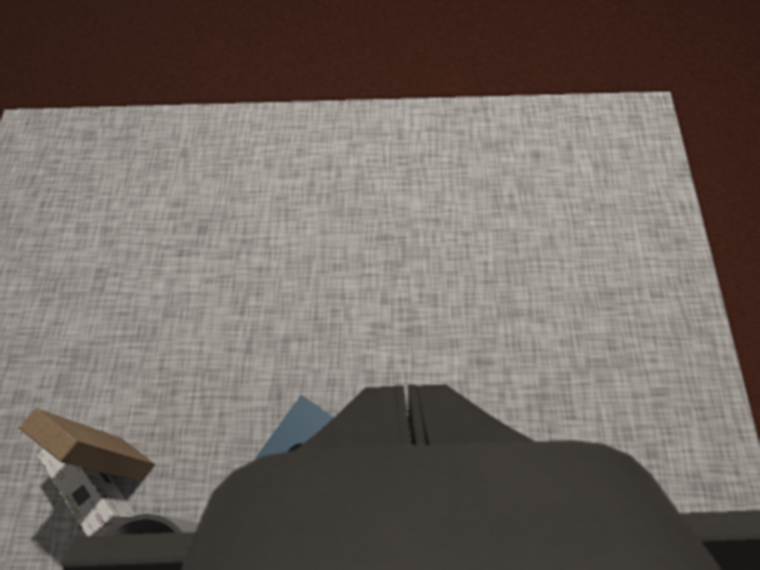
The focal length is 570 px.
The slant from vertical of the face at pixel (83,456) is 0°.
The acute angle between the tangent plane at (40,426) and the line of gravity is 89°.
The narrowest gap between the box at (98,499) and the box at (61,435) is 0.9 cm.
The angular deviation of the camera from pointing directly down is 24°.
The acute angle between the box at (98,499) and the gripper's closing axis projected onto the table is 50°.
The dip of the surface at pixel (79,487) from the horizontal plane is 0°.
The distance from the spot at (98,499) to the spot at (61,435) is 8.7 cm.
